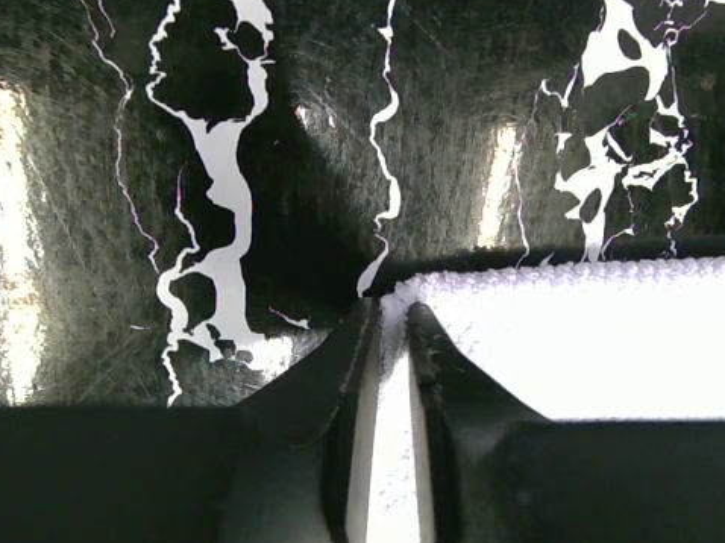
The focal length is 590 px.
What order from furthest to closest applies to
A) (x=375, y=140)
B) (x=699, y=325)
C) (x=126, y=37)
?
(x=699, y=325) > (x=375, y=140) > (x=126, y=37)

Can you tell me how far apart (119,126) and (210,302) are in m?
0.04

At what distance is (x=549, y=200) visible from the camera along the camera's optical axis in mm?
155

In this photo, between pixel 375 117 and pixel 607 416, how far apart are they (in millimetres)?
124

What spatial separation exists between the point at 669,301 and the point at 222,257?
132 millimetres

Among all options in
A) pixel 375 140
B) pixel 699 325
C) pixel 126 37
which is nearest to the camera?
pixel 126 37

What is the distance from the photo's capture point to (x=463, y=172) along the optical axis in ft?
0.47

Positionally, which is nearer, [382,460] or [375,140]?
[375,140]

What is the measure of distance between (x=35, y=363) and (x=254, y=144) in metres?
0.07

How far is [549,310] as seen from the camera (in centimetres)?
16.5

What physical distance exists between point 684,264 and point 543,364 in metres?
0.06

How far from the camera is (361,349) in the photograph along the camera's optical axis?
11.7 cm

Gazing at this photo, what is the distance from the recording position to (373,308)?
0.468 ft

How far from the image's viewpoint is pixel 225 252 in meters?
0.14

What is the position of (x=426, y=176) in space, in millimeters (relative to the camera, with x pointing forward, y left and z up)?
(143, -16, 23)

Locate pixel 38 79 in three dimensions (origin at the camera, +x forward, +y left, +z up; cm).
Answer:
(11.3, 6.1, 3.6)

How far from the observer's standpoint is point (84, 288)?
0.13 meters

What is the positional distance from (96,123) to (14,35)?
0.02 meters

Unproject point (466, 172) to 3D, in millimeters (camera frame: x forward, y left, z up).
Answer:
(145, -26, 25)

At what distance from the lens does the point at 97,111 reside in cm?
11.8

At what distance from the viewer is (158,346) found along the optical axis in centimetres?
14.2

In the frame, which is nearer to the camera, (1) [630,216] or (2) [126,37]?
(2) [126,37]

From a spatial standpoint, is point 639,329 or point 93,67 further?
point 639,329
